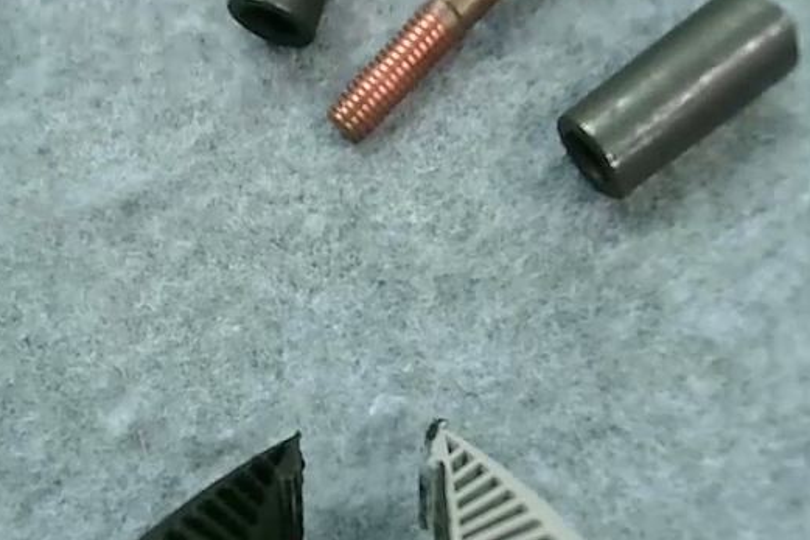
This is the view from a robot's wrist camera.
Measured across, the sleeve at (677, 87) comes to 1.7 centimeters.
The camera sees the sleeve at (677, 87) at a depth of 11.4 centimeters.
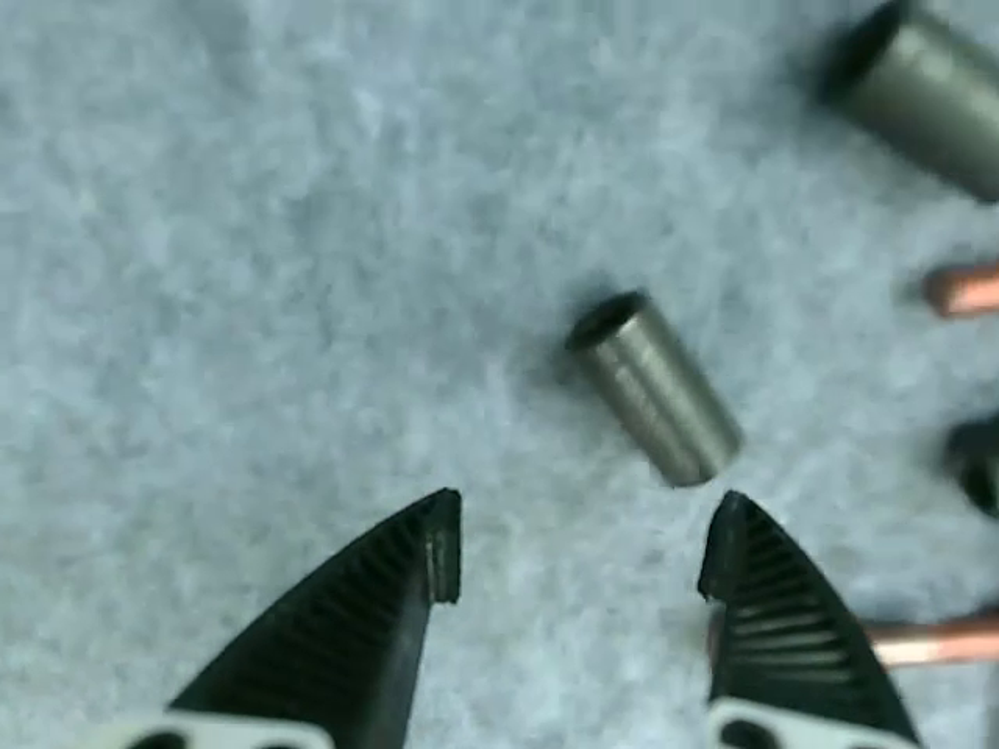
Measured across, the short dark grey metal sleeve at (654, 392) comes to 1.7 centimeters.
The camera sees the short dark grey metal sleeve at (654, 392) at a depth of 12.2 centimeters.
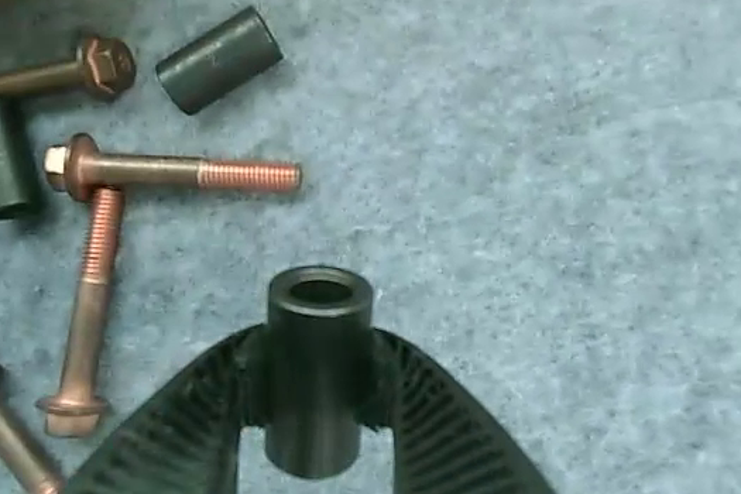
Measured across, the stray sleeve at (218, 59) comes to 1.7 centimeters.
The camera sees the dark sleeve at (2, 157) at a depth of 19.1 centimeters.
